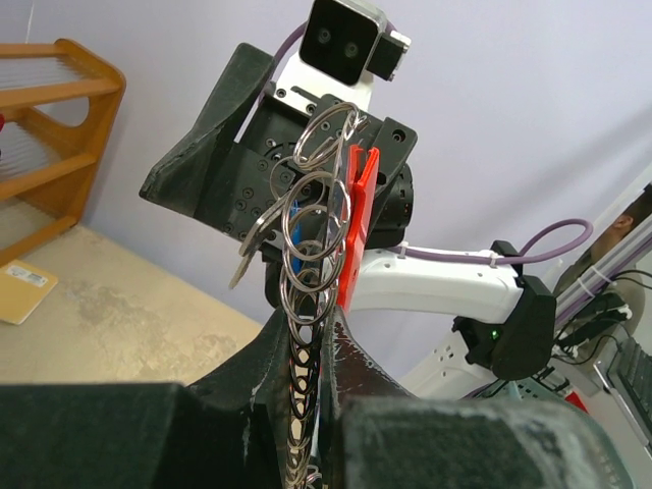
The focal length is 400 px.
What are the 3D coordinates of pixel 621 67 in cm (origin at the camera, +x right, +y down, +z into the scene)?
(46.8, -29.0, 63.0)

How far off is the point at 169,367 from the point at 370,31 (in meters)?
0.575

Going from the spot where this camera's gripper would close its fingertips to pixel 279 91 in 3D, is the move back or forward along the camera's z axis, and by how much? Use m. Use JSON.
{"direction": "forward", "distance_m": 0.086}

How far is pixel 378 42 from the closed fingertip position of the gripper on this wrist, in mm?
169

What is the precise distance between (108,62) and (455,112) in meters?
0.555

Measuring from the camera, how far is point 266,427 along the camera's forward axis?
2.94 inches

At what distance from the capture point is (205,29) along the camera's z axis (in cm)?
61.3

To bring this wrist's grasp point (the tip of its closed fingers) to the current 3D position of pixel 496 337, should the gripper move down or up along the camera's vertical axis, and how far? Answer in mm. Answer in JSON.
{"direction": "down", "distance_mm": 69}

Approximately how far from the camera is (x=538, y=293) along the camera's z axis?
376 millimetres

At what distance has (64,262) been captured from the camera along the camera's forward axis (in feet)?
2.157

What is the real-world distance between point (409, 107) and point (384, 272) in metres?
0.420

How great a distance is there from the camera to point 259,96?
233mm

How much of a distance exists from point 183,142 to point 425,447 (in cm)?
16.4

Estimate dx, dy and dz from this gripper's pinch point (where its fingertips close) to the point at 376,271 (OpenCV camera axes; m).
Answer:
(0.049, -0.004, 0.207)

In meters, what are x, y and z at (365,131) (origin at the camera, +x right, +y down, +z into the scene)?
(0.019, -0.065, 0.223)

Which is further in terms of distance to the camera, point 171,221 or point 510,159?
point 171,221

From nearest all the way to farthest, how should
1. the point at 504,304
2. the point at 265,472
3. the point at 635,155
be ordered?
1. the point at 265,472
2. the point at 504,304
3. the point at 635,155

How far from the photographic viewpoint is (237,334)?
75.2cm

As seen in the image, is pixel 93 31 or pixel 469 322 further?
pixel 93 31

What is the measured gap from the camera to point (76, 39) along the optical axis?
0.639 metres

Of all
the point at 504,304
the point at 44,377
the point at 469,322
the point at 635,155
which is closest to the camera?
the point at 504,304

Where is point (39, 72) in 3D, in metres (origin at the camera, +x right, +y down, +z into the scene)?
(-0.383, -0.230, 0.514)

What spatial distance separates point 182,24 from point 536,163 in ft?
2.090

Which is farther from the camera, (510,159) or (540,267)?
(540,267)

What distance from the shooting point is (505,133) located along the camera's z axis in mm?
684

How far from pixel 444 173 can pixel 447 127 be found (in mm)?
81

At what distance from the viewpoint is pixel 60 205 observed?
27.66 inches
